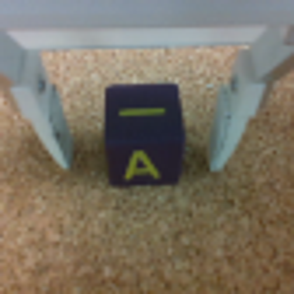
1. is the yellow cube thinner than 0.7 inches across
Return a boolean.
I don't see the yellow cube anywhere in the frame.
